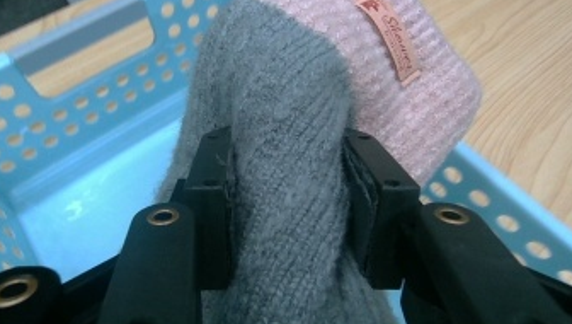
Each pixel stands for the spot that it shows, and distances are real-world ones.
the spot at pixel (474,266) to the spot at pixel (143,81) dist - 23.9 centimetres
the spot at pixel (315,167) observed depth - 8.7 centimetres
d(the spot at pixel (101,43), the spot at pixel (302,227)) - 30.3 centimetres
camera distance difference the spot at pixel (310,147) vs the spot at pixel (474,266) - 2.7 centimetres
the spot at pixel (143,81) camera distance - 24.9 centimetres
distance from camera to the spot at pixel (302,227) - 8.2 centimetres
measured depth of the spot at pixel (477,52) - 32.0 centimetres
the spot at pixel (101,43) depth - 30.9 centimetres
